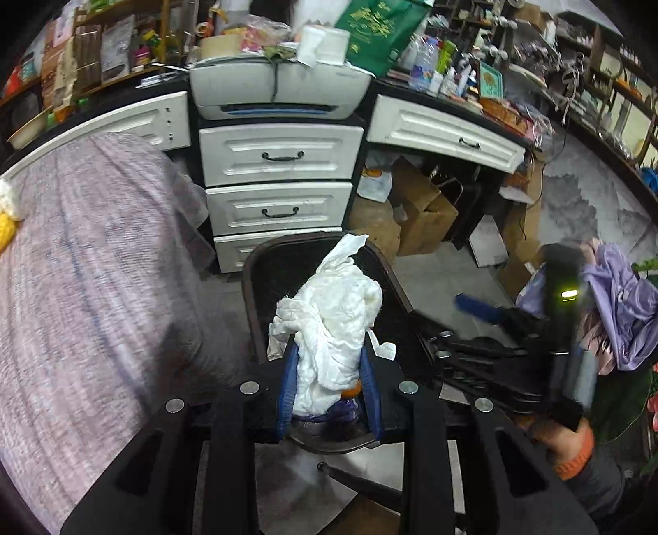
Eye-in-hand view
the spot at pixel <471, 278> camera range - 1.20m
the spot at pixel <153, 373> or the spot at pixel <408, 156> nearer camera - The spot at pixel <153, 373>
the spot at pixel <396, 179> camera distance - 1.07m
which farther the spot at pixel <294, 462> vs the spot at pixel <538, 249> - The spot at pixel <538, 249>
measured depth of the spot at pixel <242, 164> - 0.60m
